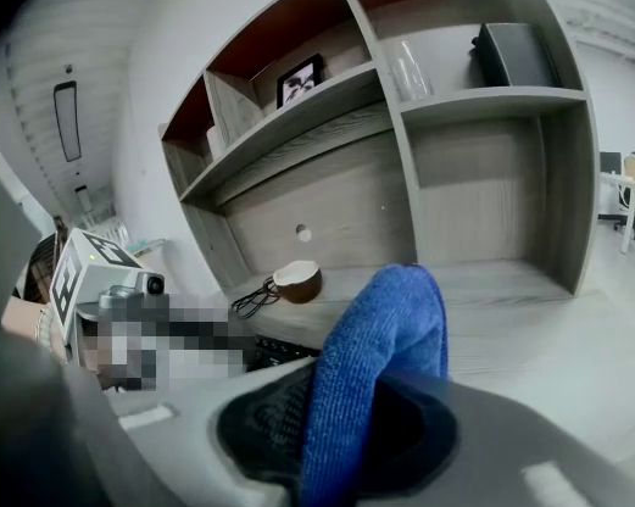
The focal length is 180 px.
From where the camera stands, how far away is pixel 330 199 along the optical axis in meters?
0.423

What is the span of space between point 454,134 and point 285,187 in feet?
1.285

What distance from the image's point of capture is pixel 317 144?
1.184ft

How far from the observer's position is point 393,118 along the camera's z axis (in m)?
0.182

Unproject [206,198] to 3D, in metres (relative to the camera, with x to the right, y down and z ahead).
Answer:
(-0.385, -0.194, 0.594)

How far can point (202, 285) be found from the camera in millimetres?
1256

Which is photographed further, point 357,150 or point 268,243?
point 268,243

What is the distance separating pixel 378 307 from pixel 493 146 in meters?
0.370

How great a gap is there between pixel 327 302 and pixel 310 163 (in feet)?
1.025

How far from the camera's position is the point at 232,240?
667mm

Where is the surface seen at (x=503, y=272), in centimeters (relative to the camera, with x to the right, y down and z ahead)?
(33.6, 2.7, 23.3)

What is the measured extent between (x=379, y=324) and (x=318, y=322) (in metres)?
0.253

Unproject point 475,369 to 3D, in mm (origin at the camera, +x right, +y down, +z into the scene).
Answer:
(167, 124, 130)

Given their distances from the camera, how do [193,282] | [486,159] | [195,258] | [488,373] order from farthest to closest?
[193,282], [195,258], [486,159], [488,373]

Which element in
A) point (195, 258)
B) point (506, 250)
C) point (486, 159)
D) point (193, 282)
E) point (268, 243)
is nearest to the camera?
point (486, 159)

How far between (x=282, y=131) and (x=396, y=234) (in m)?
0.310

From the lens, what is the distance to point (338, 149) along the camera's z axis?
0.362 metres

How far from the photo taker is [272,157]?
428 mm

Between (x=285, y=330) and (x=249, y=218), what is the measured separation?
41.0 cm

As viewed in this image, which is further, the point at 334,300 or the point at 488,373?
the point at 334,300

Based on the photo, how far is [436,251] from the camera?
0.337m

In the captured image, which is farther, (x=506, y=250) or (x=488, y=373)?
(x=506, y=250)

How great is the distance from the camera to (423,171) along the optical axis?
0.970ft
